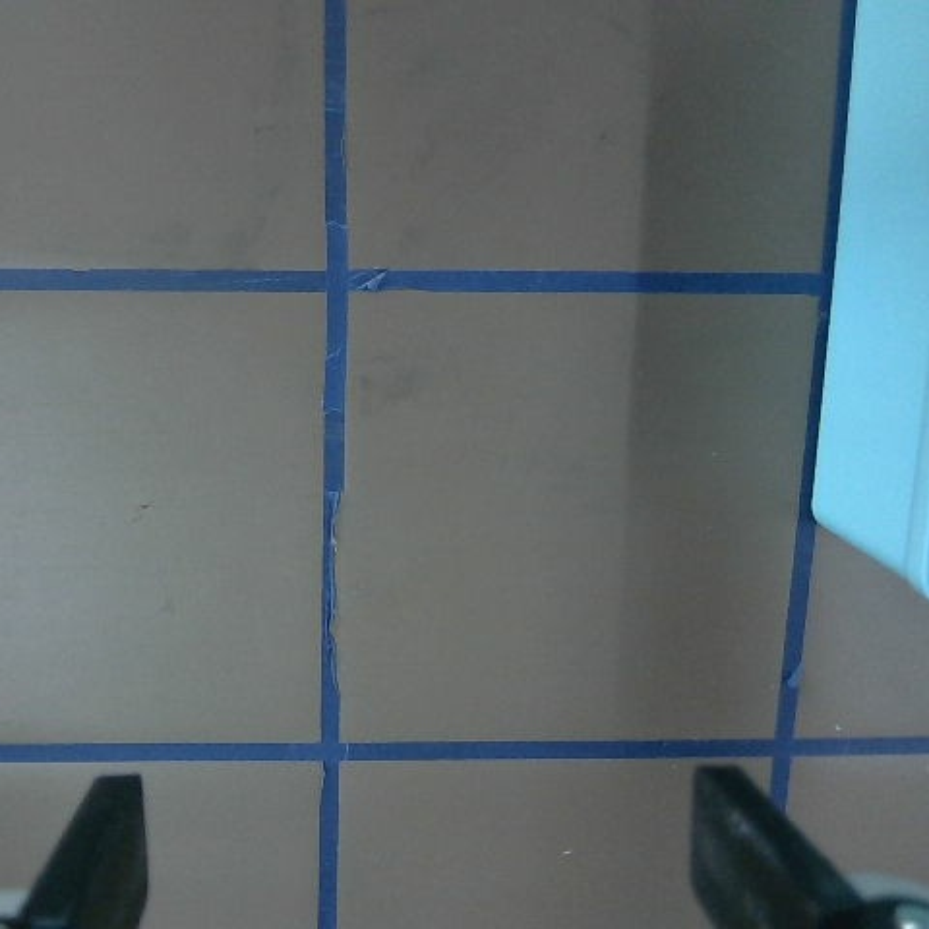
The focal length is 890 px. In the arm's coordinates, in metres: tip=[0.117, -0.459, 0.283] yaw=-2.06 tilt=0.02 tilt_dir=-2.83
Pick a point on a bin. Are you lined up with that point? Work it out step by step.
Bin: at (899, 291)
Spot straight below the gripper: (361, 518)
Error right in the picture ≈ 0.224 m
Error up in the picture ≈ 0.105 m
Picture right, in the arm's axes = (cos(yaw), sin(yaw)) = (cos(-2.06), sin(-2.06)) = (-0.470, -0.883)
Picture up, in the arm's axes = (-sin(yaw), cos(yaw)) = (0.883, -0.470)
Move = error right × picture right + error up × picture up = 0.224 × (-0.470, -0.883) + 0.105 × (0.883, -0.470) = (-0.013, -0.247) m
Target = tip + move = (0.117, -0.459) + (-0.013, -0.247) = (0.104, -0.706) m
Distance to move = √((-0.013)² + (-0.247)²) = 0.247 m
Lined up (within 0.02 m)? 0.247 ≥ 0.02, so no
